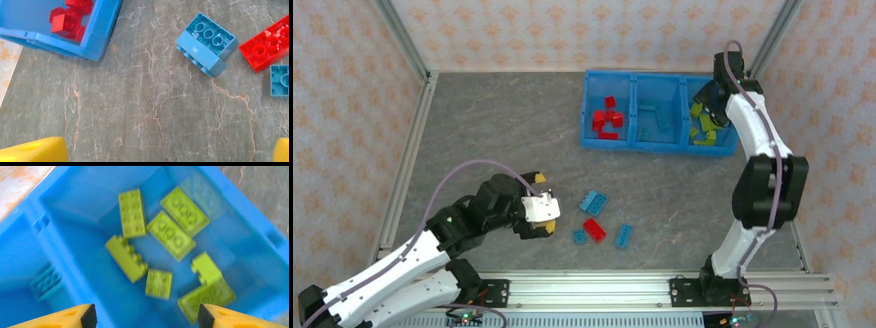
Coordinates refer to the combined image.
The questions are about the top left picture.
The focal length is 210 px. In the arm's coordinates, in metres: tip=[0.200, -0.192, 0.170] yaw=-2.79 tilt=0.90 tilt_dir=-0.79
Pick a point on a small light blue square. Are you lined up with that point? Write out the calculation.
Small light blue square: at (288, 81)
Spot straight below the gripper: (240, 145)
Gap right in the image ≈ 0.056 m
Gap up in the image ≈ 0.059 m
Image right, in the arm's axes = (cos(yaw), sin(yaw)) = (cos(-2.79), sin(-2.79)) = (-0.939, -0.344)
Image up, in the arm's axes = (-sin(yaw), cos(yaw)) = (0.344, -0.939)
Move = gap right × image right + gap up × image up = 0.056 × (-0.939, -0.344) + 0.059 × (0.344, -0.939) = (-0.032, -0.075) m
New position = tip + move = (0.200, -0.192) + (-0.032, -0.075) = (0.168, -0.267) m
Distance to move = √((-0.032)² + (-0.075)²) = 0.082 m
Lined up (within 0.02 m)? 0.082 ≥ 0.02, so no
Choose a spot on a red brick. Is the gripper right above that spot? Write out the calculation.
Red brick: at (274, 41)
Spot straight below the gripper: (240, 145)
Gap right in the image ≈ 0.052 m
Gap up in the image ≈ 0.104 m
Image right, in the arm's axes = (cos(yaw), sin(yaw)) = (cos(-2.79), sin(-2.79)) = (-0.939, -0.344)
Image up, in the arm's axes = (-sin(yaw), cos(yaw)) = (0.344, -0.939)
Move = gap right × image right + gap up × image up = 0.052 × (-0.939, -0.344) + 0.104 × (0.344, -0.939) = (-0.013, -0.116) m
New position = tip + move = (0.200, -0.192) + (-0.013, -0.116) = (0.187, -0.308) m
Distance to move = √((-0.013)² + (-0.116)²) = 0.117 m
Lined up (within 0.02 m)? 0.117 ≥ 0.02, so no
